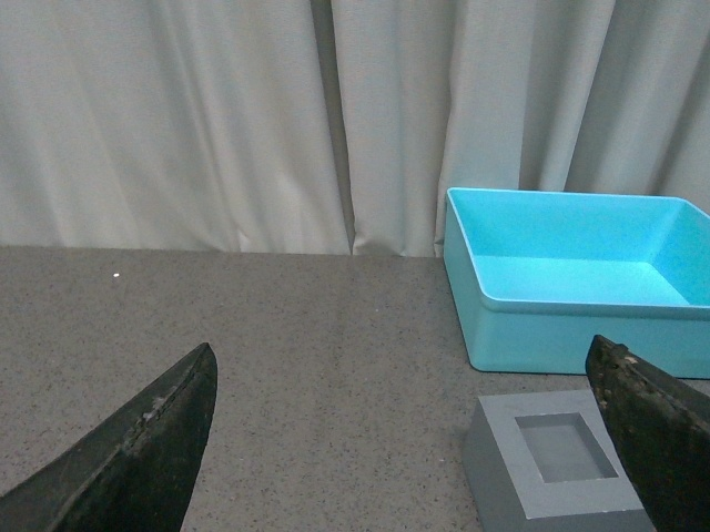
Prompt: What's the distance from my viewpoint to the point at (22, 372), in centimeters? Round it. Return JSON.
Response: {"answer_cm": 44}

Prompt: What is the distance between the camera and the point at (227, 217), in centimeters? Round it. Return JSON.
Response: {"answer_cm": 61}

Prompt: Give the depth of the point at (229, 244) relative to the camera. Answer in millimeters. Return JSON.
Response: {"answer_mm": 636}

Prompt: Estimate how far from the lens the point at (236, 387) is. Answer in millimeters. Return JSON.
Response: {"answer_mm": 431}

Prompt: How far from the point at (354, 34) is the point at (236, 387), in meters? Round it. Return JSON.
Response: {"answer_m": 0.39}

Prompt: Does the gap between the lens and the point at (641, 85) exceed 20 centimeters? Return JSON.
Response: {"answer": true}

